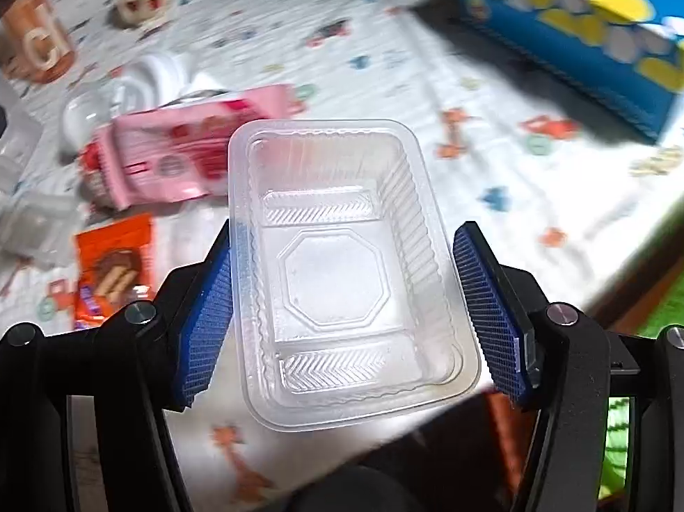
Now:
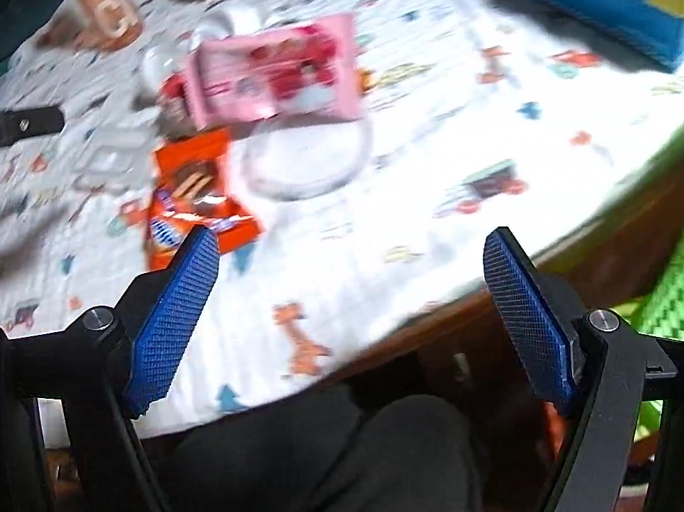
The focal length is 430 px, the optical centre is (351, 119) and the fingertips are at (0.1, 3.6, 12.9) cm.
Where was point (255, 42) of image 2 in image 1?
[175, 118]
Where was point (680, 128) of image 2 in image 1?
[664, 218]
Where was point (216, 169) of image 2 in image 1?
[140, 263]
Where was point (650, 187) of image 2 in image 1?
[626, 291]
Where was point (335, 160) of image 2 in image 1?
[272, 252]
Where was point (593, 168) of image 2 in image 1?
[565, 277]
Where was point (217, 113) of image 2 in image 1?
[139, 193]
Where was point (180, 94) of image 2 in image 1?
[99, 169]
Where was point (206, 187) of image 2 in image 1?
[130, 285]
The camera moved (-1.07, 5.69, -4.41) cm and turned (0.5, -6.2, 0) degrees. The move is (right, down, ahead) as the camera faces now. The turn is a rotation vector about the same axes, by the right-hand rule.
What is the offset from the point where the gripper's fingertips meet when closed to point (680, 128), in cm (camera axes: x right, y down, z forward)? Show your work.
Match in image 1: (664, 218)
Lens distortion: too large to triangulate
Depth by eye ~ 22.5 cm
Right of the camera ~ 22.0 cm
Down from the camera ~ 0.6 cm
From the fingertips = (right, down, depth) - fingertips = (22.0, 0.6, 22.5) - (0.1, 3.6, 12.9) = (21.9, -3.0, 9.6) cm
Between the fingers? no
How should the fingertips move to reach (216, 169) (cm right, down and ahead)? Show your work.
Match in image 1: (140, 263)
Lens distortion: too large to triangulate
Depth by eye ~ 29.3 cm
Right of the camera ~ -9.5 cm
Down from the camera ~ 3.5 cm
From the fingertips = (right, down, depth) - fingertips = (-9.5, 3.5, 29.3) - (0.1, 3.6, 12.9) = (-9.6, -0.1, 16.4) cm
Between the fingers? no
